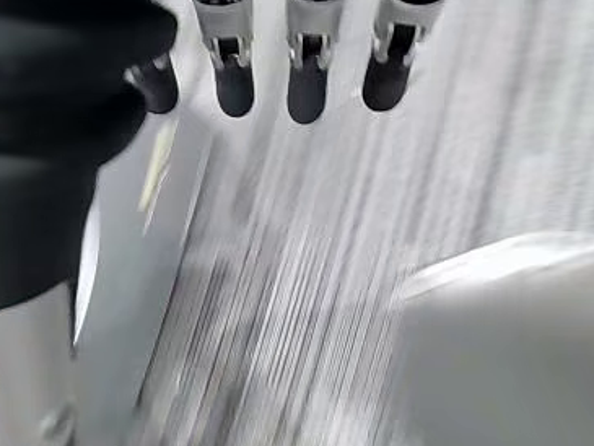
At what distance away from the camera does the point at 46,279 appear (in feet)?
0.20

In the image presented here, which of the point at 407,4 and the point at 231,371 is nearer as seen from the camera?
the point at 407,4

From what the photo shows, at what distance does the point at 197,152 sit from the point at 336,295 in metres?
0.23

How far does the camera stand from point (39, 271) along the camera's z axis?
61mm

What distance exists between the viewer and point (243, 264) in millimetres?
623

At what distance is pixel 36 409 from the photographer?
0.07m

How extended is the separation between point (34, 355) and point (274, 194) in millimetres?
566

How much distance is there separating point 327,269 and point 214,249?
14.5 cm

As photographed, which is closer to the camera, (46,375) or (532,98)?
(46,375)

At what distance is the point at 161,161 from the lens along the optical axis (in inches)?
20.15

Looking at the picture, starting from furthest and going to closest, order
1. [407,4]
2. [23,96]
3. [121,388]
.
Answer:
[121,388] → [407,4] → [23,96]

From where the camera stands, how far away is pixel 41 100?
5.1 cm

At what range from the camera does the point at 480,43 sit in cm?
60.8

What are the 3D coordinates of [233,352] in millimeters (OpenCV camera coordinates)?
(-78, 156, 610)

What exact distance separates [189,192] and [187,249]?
8.7cm

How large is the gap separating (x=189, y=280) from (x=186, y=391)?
0.14 meters

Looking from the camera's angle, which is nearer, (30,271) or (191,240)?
(30,271)

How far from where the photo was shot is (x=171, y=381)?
0.62m

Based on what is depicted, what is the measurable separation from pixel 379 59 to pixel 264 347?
49.5 cm

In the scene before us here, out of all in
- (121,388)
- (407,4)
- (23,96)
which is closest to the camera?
(23,96)

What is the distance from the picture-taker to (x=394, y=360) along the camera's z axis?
572 millimetres

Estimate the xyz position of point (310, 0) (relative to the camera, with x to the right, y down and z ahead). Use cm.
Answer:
(0.3, -5.9, 13.8)

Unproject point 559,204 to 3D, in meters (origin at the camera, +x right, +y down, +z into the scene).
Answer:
(0.277, -0.020, 0.568)
